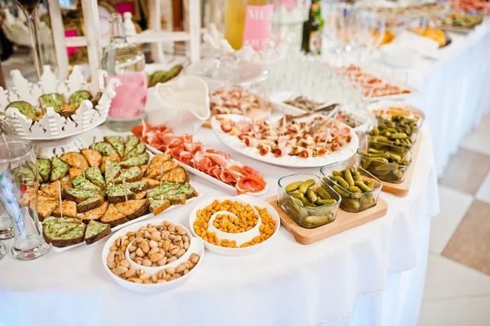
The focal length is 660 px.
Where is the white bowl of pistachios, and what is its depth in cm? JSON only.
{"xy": [152, 256], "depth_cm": 116.9}
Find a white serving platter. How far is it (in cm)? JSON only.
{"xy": [284, 158], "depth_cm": 144.7}
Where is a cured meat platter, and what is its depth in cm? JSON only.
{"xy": [290, 142], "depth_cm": 151.2}
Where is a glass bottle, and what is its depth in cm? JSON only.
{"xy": [128, 78], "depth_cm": 159.6}
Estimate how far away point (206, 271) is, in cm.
119.9
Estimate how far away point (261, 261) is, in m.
1.223
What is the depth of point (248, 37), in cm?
205.0
